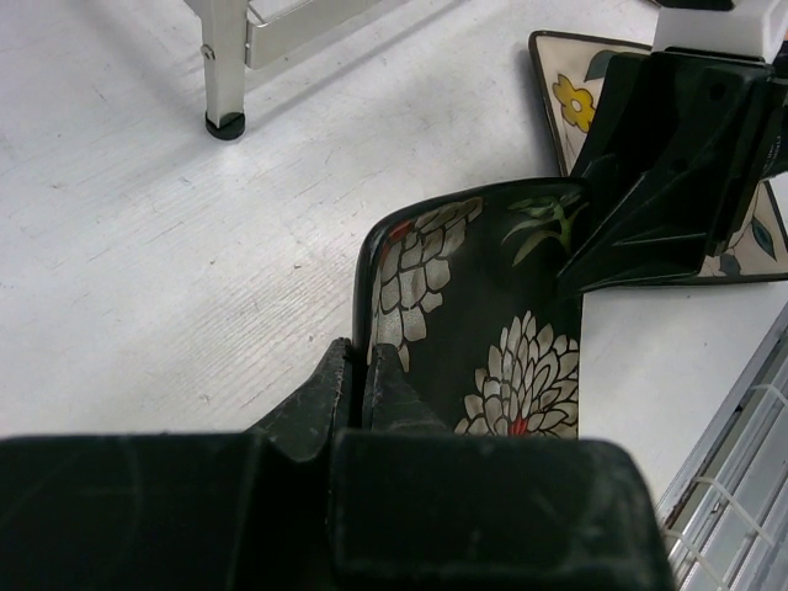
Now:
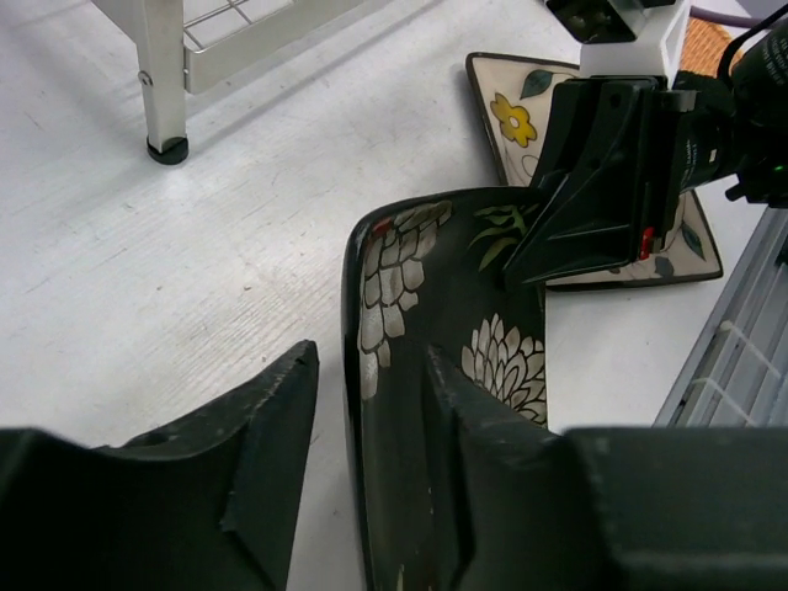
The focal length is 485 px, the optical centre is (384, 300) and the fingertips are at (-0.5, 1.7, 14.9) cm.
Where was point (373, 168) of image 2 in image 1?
[427, 149]
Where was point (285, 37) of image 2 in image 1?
[345, 12]
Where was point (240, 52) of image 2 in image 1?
[301, 27]
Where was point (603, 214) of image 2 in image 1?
[675, 219]
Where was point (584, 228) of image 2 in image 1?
[652, 234]
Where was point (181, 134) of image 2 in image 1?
[239, 110]
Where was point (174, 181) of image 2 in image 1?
[230, 157]
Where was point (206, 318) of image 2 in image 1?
[256, 294]
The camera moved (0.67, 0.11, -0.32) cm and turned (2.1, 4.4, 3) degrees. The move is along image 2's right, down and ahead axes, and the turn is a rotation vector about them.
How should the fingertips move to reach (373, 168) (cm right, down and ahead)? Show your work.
Same point in image 1: (427, 149)
Lens distortion: small
With the camera's turn undone = (427, 149) rotated by (-2.1, -4.4, -3) degrees = (382, 168)
Parallax in x = 382 - 373 = 9 px, too small to triangulate
Estimated depth: about 34.4 cm
Right of the camera = (x - centre x) * depth / focal length = (373 - 384) * 34.4 / 485 = -0.8 cm
Down from the camera = (y - centre y) * depth / focal length = (168 - 300) * 34.4 / 485 = -9.4 cm
Offset = (right, down, depth) - fingertips = (-0.8, -9.4, 34.4) - (-0.5, 1.7, 14.9) = (-0.3, -11.1, 19.5) cm
Between the fingers? no
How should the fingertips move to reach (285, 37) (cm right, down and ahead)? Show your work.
Same point in image 1: (345, 12)
Lens distortion: small
With the camera's turn undone = (345, 12) rotated by (-2.1, -4.4, -3) degrees = (294, 36)
Parallax in x = 294 - 285 = 9 px, too small to triangulate
Estimated depth: about 28.3 cm
Right of the camera: about -5.9 cm
Down from the camera: about -15.5 cm
Offset = (right, down, depth) - fingertips = (-5.9, -15.5, 28.3) - (-0.5, 1.7, 14.9) = (-5.4, -17.2, 13.4) cm
Between the fingers? no
